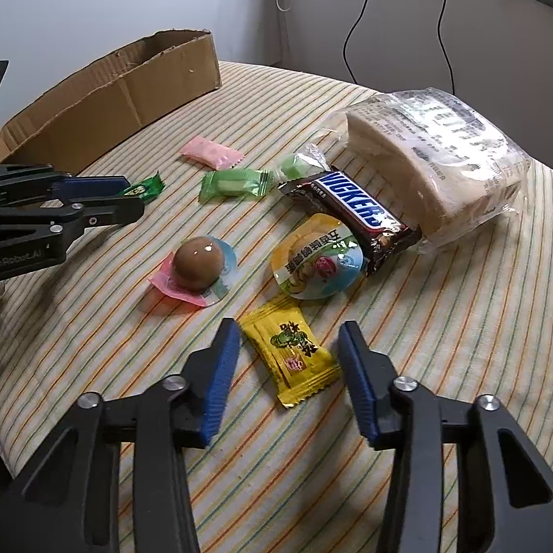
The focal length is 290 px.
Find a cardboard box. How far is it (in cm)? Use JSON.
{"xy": [144, 80], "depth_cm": 20.1}
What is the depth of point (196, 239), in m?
0.14
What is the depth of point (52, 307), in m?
0.14
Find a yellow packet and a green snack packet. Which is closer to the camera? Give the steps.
Yellow packet: at (303, 366), depth ~ 10.9 cm
Green snack packet: at (221, 183), depth ~ 17.4 cm
Depths: 10.9 < 17.4
Answer: yellow packet
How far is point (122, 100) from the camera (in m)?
0.20
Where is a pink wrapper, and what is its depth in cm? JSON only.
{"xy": [200, 149], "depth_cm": 19.7}
